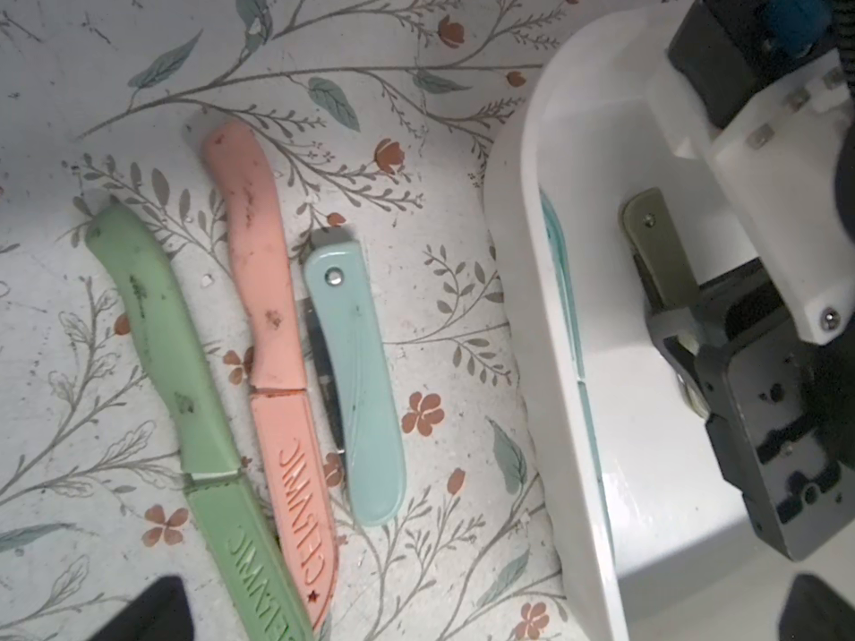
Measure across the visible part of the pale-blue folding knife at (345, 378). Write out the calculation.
Real size ≈ 2.5 cm
Edges: (320, 384), (389, 369)
Size in pixels = √((389 - 320)² + (384 - 369)²) = 71 px
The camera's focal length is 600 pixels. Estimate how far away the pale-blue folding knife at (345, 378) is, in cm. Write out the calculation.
Distance from the camera = focal length · real size / size in pixels = 600 · 2.5 / 71 = 21.1 cm
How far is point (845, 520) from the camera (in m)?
0.179
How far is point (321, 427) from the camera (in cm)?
21.8
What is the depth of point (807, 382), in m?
0.177
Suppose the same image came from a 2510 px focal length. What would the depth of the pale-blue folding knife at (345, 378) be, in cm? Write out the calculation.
Distance from the camera = focal length · real size / size in pixels = 2510 · 2.5 / 71 = 88.4 cm
